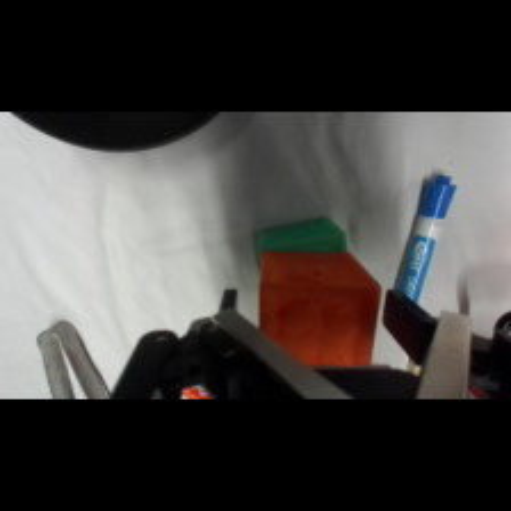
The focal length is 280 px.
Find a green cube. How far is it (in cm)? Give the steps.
Position in the image: (299, 238)
Edge pixels: (257, 242), (343, 233)
Apparent size = sqrt((343 - 257)^2 + (242 - 233)^2) = 86 px
Physical size ≈ 5.8 cm
Depth = focal length * physical size / apparent size = 280 * 5.8 / 86 = 18.9 cm
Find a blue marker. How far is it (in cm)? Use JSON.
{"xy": [425, 240], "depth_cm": 20.5}
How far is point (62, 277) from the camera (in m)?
0.238
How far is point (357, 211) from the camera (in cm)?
21.4
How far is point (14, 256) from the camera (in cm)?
23.4
